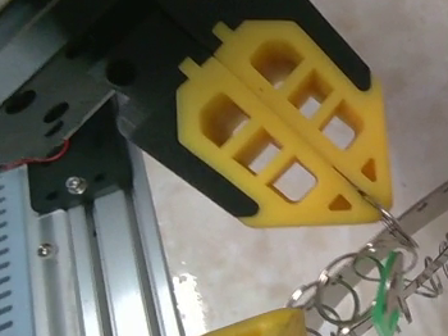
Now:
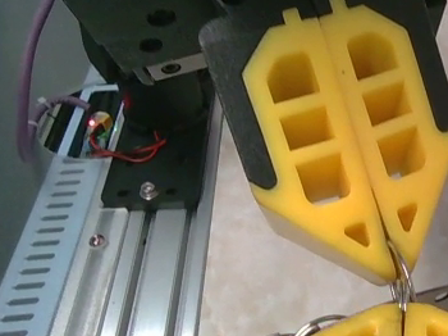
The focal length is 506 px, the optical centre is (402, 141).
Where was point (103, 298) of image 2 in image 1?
[73, 299]
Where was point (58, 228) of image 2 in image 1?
[2, 250]
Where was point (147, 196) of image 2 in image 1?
[78, 191]
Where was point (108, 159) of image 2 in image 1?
[22, 167]
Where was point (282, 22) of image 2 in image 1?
moved
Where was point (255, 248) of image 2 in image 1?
[202, 204]
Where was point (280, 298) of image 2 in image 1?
[242, 243]
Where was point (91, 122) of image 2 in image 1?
out of view
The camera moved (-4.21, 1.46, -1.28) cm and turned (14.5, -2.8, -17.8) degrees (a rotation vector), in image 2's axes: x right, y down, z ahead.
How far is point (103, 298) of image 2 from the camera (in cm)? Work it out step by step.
In image 1: (73, 299)
Lens distortion: too large to triangulate
Estimated depth ≈ 33.5 cm
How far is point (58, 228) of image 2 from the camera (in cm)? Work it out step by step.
In image 1: (2, 250)
Lens distortion: too large to triangulate
Estimated depth ≈ 36.4 cm
